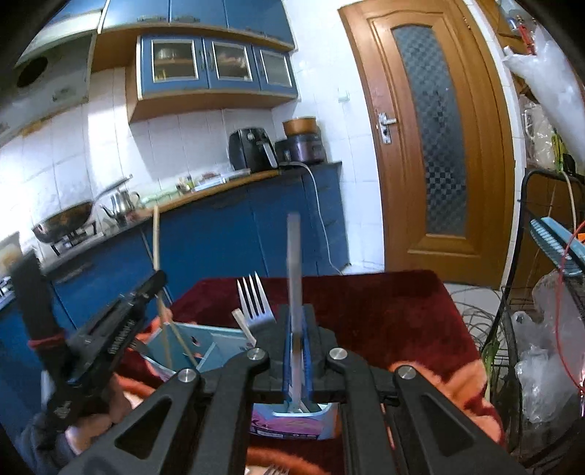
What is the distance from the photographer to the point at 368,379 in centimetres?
6.4

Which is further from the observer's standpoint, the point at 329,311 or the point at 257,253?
the point at 257,253

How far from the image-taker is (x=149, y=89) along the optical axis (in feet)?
2.072

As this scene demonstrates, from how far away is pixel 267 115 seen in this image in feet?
4.948

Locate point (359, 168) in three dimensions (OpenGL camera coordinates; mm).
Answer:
(431, 547, -1330)

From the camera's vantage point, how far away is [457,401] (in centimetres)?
15.6

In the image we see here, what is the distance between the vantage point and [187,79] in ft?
2.438

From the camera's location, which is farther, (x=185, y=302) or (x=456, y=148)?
(x=456, y=148)

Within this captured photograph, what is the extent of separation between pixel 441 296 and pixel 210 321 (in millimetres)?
412

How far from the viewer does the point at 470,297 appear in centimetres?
101.5

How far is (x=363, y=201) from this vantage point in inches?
55.63

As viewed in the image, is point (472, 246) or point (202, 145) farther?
point (202, 145)

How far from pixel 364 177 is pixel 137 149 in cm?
137.1

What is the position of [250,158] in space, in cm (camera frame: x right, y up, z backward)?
(-22.9, 50.8, -110.9)

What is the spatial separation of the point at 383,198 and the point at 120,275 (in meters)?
1.347

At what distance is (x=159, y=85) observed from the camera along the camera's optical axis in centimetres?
65.7

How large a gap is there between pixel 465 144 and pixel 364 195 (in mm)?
748
